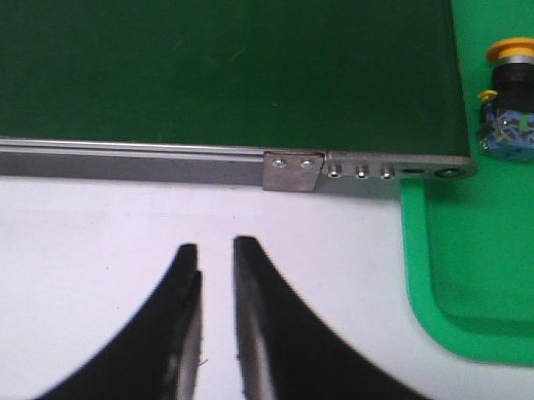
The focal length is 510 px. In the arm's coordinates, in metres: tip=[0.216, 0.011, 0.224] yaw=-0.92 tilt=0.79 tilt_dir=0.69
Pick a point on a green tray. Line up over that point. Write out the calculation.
Green tray: at (474, 230)
Spot straight below the gripper: (239, 329)
Gap right in the image ≈ 0.148 m
Gap up in the image ≈ 0.061 m
Image right, in the arm's axes = (cos(yaw), sin(yaw)) = (cos(-0.92), sin(-0.92)) = (0.606, -0.796)
Image up, in the arm's axes = (-sin(yaw), cos(yaw)) = (0.796, 0.606)
Move = gap right × image right + gap up × image up = 0.148 × (0.606, -0.796) + 0.061 × (0.796, 0.606) = (0.138, -0.081) m
New position = tip + move = (0.216, 0.011) + (0.138, -0.081) = (0.354, -0.070) m
Length of the move = √(0.138² + (-0.081)²) = 0.160 m
Lined up before moving (within 0.02 m)? 0.160 ≥ 0.02, so no
